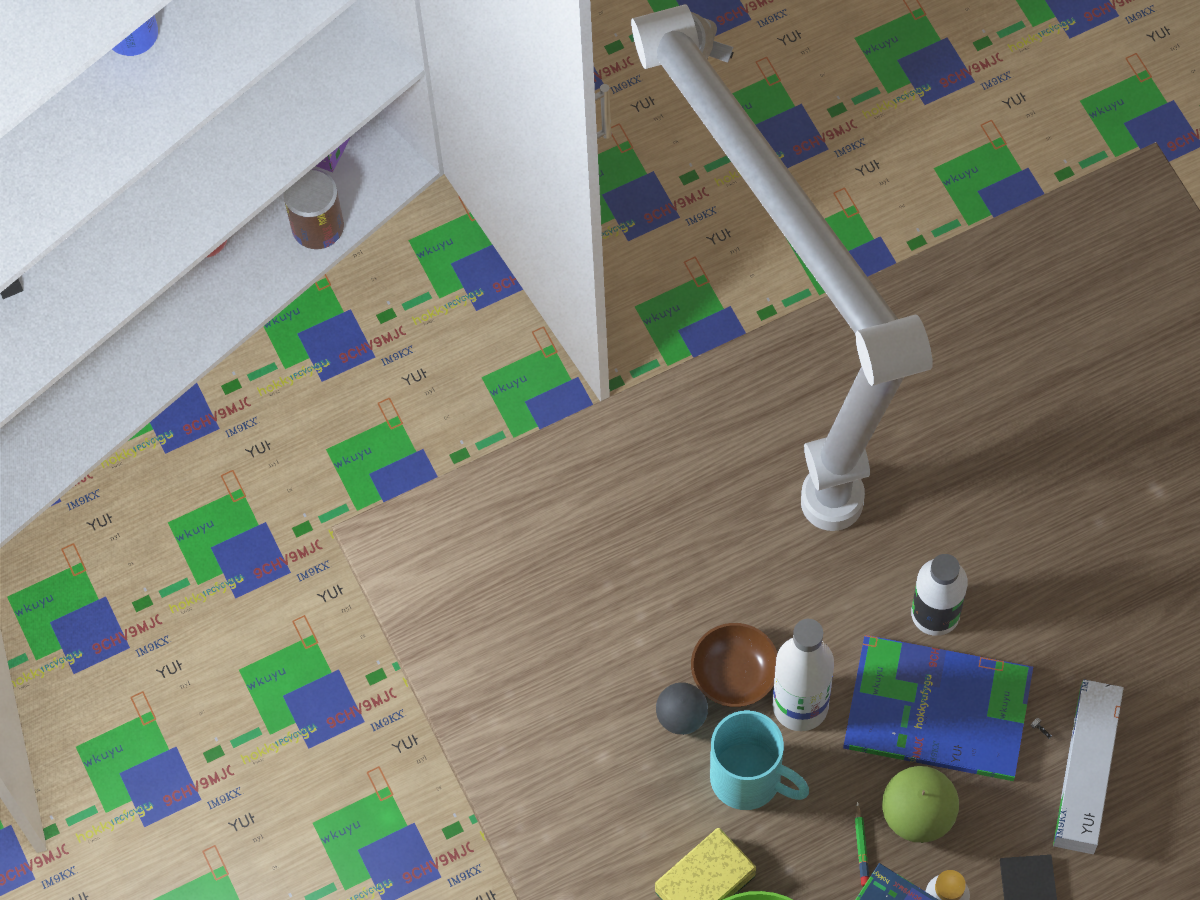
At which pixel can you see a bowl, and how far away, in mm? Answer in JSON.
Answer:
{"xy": [734, 664], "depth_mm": 3552}

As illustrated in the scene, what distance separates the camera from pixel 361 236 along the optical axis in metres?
4.626

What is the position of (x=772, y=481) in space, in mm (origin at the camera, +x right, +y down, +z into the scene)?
(190, 35, 3637)

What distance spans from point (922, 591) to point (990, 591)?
5.29 inches

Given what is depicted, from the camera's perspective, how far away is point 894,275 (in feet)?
12.237

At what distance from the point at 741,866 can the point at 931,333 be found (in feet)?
2.178

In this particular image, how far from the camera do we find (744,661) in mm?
3553

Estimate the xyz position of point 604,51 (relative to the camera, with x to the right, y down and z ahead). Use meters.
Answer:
(0.006, -0.573, 4.747)

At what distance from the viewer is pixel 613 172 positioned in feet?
15.325

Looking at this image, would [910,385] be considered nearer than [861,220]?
Yes

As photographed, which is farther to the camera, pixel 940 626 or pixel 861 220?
pixel 861 220

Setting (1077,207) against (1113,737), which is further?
(1077,207)

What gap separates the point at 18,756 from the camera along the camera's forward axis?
425.2 centimetres

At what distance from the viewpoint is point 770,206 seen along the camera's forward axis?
10.329ft

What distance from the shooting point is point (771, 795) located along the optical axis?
3483 millimetres

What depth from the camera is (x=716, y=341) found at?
4.567 m

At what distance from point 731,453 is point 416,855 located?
2.999 feet

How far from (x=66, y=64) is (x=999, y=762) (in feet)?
4.269
